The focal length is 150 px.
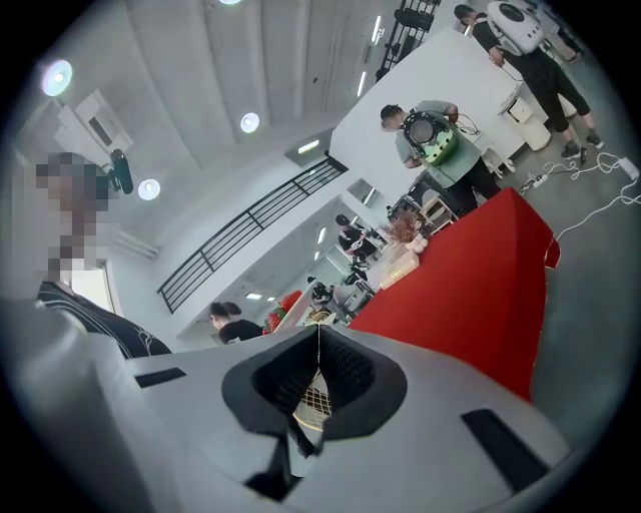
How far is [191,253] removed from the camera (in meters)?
3.032

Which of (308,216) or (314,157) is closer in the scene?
(308,216)

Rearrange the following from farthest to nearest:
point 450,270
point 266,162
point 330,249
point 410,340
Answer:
point 330,249 → point 266,162 → point 450,270 → point 410,340

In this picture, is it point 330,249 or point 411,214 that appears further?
point 330,249

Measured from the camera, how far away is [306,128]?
14.583ft

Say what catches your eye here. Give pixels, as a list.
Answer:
- red table (471, 291)

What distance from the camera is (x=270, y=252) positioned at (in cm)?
336.8

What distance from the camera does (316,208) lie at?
3557 millimetres

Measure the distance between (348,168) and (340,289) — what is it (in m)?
3.548

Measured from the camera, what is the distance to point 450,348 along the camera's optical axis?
0.196 meters

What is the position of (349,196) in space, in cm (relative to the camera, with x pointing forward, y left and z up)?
(378.7, -73.8, 147.6)

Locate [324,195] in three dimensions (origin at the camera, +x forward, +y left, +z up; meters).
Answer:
(3.685, -0.081, 1.451)

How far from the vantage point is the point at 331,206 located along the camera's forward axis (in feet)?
13.386

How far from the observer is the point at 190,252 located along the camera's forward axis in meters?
3.035

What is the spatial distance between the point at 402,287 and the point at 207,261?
3.851 m

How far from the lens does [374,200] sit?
5.495 meters

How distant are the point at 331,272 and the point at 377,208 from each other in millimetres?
3012

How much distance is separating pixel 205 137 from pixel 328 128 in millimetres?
4001
